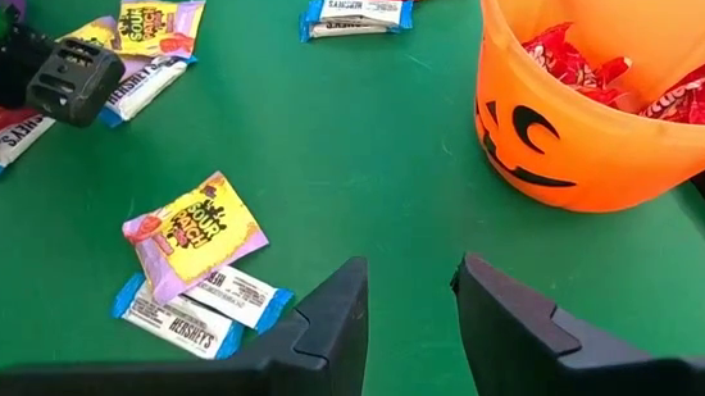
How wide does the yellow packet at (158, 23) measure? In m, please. 0.071m
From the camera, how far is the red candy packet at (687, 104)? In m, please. 0.269m
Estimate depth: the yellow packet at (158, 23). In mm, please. 386mm
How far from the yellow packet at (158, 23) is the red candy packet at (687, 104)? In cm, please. 43.8cm
